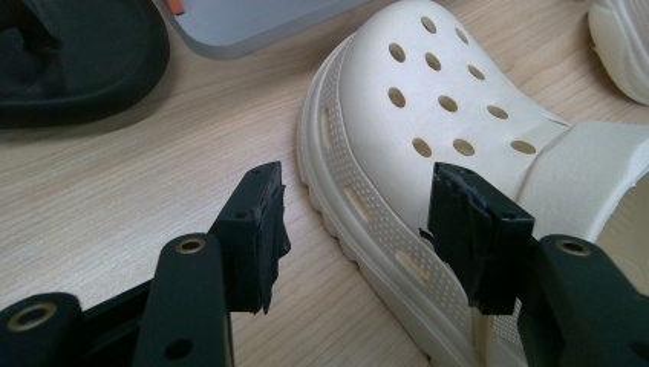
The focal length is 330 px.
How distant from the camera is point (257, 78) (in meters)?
0.200

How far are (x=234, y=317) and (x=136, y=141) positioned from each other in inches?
4.03

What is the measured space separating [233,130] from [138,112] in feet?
0.165

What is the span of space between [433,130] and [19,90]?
187 mm

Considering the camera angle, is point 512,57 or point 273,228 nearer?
point 273,228

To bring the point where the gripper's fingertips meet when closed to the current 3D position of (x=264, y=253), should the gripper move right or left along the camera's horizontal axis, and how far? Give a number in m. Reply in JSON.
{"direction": "left", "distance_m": 0.025}

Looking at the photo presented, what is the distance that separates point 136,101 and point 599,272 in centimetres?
19.3

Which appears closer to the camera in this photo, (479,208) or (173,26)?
(479,208)

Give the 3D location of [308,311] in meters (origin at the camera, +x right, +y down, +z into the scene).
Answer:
(-0.007, 0.063, 0.161)

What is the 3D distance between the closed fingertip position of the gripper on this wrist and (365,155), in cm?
3.6

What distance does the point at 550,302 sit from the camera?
0.061 meters

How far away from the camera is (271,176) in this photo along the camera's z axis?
94mm

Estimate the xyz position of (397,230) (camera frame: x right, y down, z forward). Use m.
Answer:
(0.031, 0.020, 0.141)

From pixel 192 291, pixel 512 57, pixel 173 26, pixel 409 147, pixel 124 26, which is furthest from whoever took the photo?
pixel 512 57

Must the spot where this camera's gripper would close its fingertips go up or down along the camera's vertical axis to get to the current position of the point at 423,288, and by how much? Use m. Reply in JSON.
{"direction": "down", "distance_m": 0.039}

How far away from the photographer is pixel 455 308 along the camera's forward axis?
13.5 centimetres

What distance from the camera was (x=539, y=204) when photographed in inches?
4.39

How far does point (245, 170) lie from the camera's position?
178 mm

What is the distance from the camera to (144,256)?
0.154 m

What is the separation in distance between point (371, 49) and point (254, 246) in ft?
0.374

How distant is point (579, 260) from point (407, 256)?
0.081 metres

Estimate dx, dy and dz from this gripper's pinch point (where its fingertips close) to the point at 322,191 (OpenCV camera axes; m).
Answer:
(-0.011, -0.002, 0.053)

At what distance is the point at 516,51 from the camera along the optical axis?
260mm

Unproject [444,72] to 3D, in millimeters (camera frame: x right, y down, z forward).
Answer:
(57, -52, 155)

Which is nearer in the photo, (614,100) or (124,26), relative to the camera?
(124,26)

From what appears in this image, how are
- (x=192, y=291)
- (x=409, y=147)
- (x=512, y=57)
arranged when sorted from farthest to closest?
(x=512, y=57) → (x=409, y=147) → (x=192, y=291)

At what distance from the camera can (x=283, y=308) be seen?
159 millimetres
